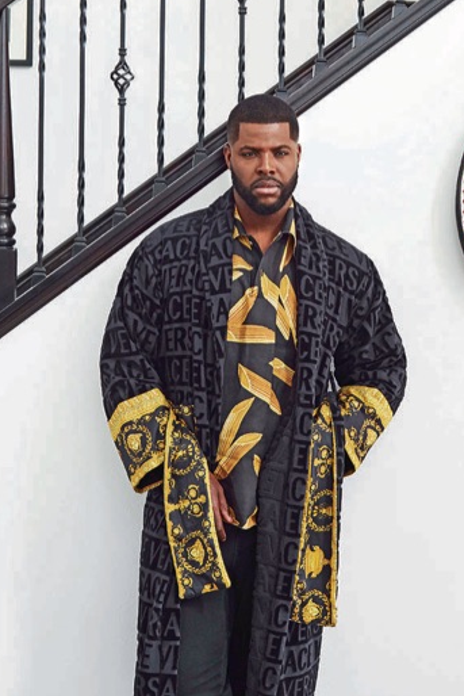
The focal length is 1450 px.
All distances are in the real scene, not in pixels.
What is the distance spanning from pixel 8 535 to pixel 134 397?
1.90 ft

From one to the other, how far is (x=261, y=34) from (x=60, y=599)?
213 cm

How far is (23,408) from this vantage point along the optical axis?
3239 millimetres

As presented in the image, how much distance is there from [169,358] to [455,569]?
0.90m

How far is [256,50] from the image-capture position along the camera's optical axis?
4.63 m

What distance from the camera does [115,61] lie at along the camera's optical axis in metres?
4.60

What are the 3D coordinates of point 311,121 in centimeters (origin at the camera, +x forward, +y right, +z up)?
(324, 18, 51)

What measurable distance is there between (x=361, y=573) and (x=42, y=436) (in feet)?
2.55

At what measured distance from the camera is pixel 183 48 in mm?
4545

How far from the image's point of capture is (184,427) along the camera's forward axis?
286cm

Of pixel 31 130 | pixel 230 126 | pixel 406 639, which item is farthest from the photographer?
pixel 31 130

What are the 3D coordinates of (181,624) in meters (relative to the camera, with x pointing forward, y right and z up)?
(2.90, -0.10, -0.54)

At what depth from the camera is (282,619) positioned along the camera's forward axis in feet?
9.36

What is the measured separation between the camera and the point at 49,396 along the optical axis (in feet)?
10.6

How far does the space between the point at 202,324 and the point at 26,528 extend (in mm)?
724

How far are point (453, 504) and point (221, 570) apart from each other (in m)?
0.73

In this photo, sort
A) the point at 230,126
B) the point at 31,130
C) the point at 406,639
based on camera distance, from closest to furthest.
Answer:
the point at 230,126, the point at 406,639, the point at 31,130

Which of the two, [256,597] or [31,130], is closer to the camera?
[256,597]

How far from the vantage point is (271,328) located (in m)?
2.84

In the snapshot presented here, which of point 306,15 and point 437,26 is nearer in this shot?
point 437,26

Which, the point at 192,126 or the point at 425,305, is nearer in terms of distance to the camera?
the point at 425,305

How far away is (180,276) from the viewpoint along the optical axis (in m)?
2.87

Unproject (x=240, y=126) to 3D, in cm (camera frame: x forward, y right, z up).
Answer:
(277, 2, 43)
